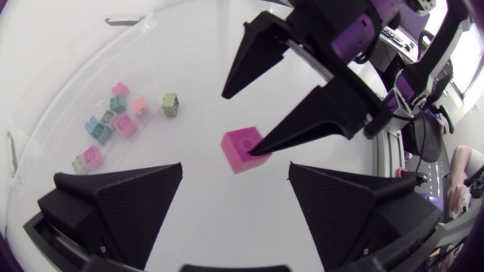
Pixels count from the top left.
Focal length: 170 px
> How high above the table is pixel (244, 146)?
around 0.125 m
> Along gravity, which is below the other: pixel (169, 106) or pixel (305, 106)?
pixel (169, 106)
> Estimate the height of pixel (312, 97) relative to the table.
around 0.182 m
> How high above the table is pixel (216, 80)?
around 0.000 m
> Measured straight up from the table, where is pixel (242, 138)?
around 0.125 m
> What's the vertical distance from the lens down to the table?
around 0.253 m
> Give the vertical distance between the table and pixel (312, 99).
around 0.181 m
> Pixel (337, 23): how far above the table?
around 0.222 m
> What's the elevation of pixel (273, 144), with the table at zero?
around 0.146 m
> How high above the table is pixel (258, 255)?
around 0.000 m
